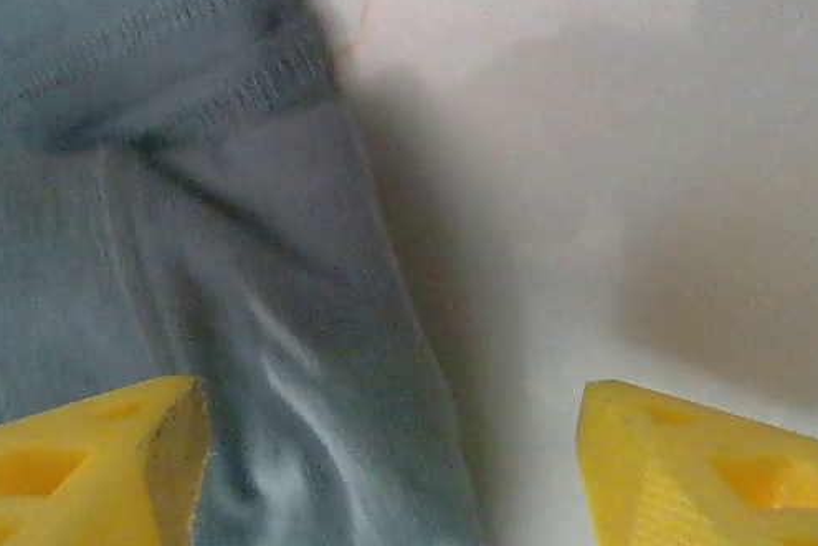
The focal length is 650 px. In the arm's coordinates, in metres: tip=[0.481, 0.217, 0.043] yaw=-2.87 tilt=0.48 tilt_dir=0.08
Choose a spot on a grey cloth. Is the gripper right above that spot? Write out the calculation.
Grey cloth: at (101, 101)
Where the gripper would land: (438, 347)
Offset right in the image ≈ -0.067 m
Offset up in the image ≈ 0.034 m
Image right, in the arm's axes = (cos(yaw), sin(yaw)) = (cos(-2.87), sin(-2.87)) = (-0.963, -0.268)
Image up, in the arm's axes = (-sin(yaw), cos(yaw)) = (0.268, -0.963)
Move = offset right × image right + offset up × image up = -0.067 × (-0.963, -0.268) + 0.034 × (0.268, -0.963) = (0.074, -0.015) m
Goal = tip + move = (0.481, 0.217) + (0.074, -0.015) = (0.555, 0.202) m
Distance to move = √(0.074² + (-0.015)²) = 0.076 m
Lined up (within 0.02 m)? 0.076 ≥ 0.02, so no
